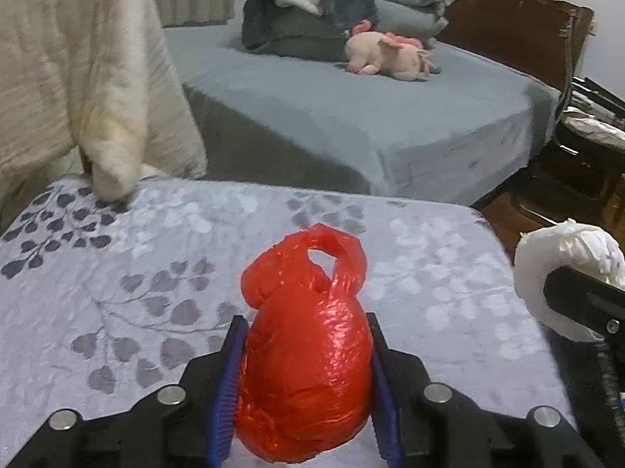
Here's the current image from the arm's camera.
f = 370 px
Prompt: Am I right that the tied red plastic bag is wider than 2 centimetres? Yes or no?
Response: yes

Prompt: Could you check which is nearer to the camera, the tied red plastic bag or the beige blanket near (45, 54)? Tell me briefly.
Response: Pretty sure it's the tied red plastic bag.

